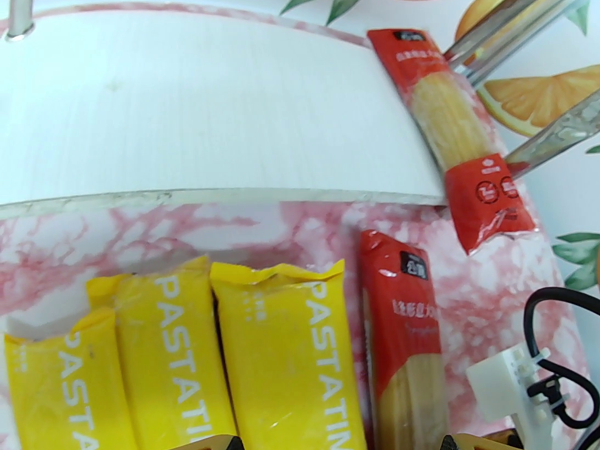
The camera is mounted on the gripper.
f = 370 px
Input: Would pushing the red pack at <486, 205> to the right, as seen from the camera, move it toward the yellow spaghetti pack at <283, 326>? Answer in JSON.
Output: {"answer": "no"}
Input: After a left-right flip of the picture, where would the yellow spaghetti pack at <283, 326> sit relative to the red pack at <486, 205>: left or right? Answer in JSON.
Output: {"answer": "right"}
